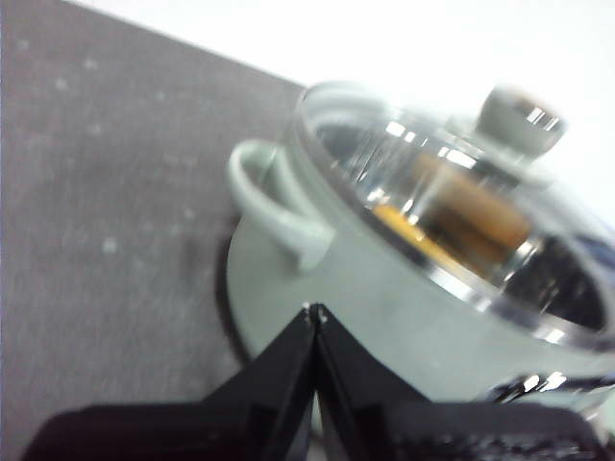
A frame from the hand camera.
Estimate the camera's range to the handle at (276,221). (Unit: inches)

Around 7.5 inches

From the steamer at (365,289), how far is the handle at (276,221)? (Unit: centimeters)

Around 5.0 centimeters

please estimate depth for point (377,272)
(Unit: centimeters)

Around 18.8 centimeters

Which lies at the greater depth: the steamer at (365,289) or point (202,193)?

Point (202,193)

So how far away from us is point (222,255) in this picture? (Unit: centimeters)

Around 33.6 centimeters

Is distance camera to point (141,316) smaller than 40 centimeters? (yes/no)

Yes

